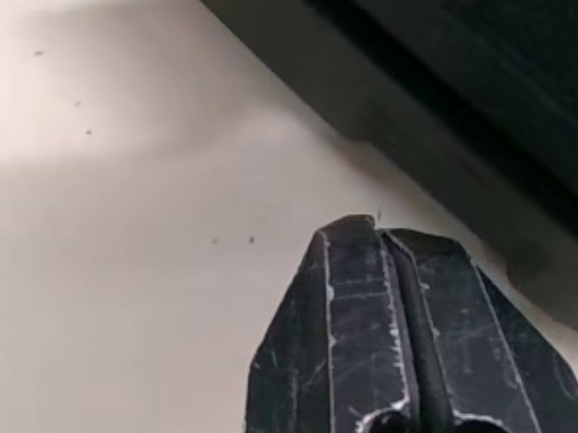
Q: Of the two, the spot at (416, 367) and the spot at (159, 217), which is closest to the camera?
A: the spot at (416, 367)
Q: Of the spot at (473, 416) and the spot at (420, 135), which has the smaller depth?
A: the spot at (473, 416)
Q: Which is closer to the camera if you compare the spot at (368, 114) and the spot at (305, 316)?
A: the spot at (305, 316)
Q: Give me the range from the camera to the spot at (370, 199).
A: 4.4 inches
